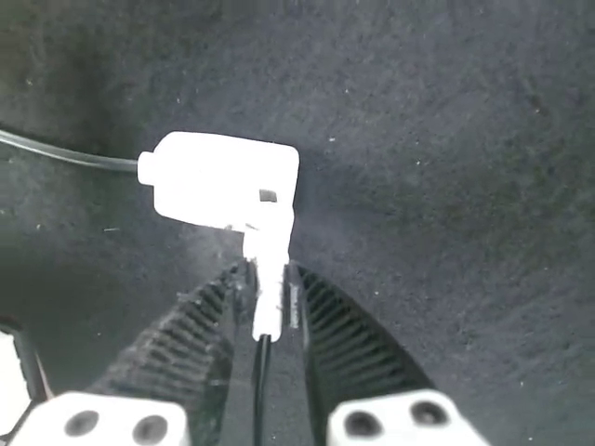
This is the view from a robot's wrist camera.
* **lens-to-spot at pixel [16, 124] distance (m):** 0.153
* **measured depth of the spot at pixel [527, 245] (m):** 0.164
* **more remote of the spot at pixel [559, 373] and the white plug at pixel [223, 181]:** spot at pixel [559, 373]
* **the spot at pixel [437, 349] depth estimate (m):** 0.191
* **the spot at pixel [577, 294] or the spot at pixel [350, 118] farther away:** spot at pixel [577, 294]
